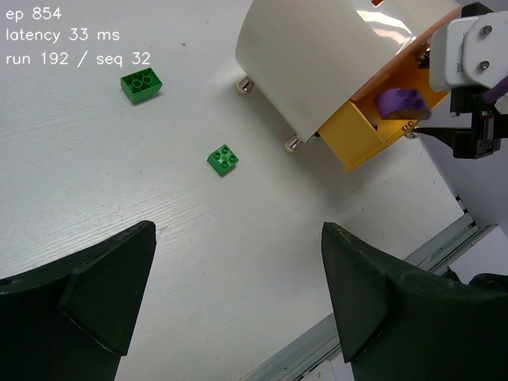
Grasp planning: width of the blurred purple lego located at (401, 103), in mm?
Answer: ~35 mm
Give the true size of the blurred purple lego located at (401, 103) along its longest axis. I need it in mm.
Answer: ~59 mm
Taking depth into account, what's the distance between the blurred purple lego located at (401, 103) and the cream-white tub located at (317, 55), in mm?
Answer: ~110 mm
